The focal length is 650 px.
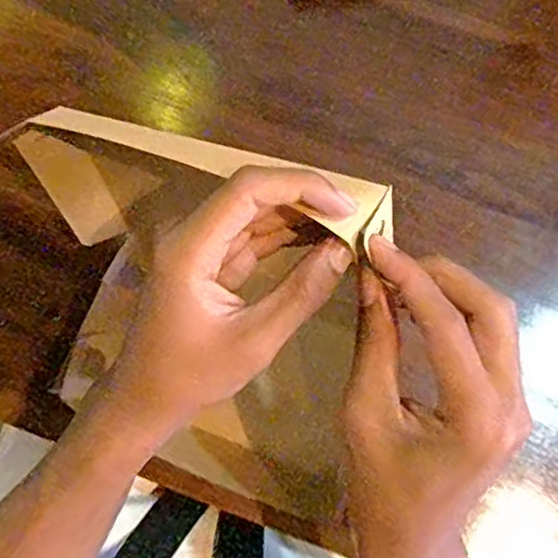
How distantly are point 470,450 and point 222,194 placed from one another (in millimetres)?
141

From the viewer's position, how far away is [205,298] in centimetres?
27.5

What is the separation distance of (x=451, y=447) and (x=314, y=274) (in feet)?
0.292

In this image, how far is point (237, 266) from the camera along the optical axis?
31.5cm

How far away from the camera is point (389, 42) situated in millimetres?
524

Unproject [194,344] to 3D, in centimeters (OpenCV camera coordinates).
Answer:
(-3.5, 2.6, 28.2)

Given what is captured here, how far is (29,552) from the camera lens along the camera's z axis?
1.074 feet

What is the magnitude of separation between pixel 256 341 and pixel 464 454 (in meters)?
0.095

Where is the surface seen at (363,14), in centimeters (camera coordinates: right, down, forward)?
(7.0, -21.8, 51.5)

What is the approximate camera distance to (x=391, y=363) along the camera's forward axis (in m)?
0.290

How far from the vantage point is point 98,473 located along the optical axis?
31.1 centimetres

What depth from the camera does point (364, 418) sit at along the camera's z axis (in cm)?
29.1

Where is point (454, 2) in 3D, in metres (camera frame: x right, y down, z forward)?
(0.145, -0.229, 0.514)

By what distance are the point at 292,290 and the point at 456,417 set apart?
0.083m

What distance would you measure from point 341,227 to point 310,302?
0.036 m

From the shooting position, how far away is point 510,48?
0.519 meters

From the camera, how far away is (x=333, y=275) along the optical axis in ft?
0.945
